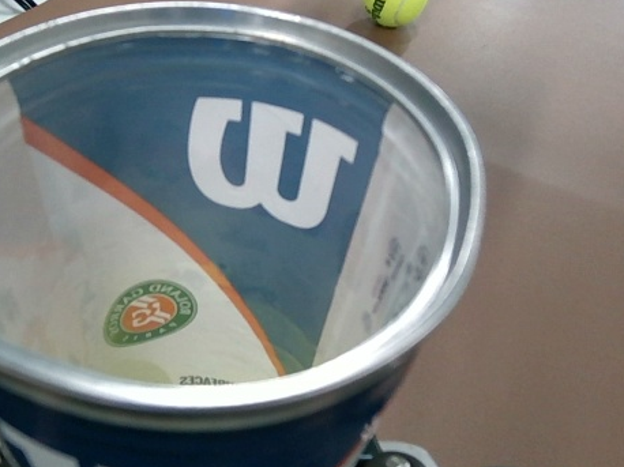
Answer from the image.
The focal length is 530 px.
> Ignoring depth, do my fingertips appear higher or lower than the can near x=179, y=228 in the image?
lower
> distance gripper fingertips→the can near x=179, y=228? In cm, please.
6.7 centimetres
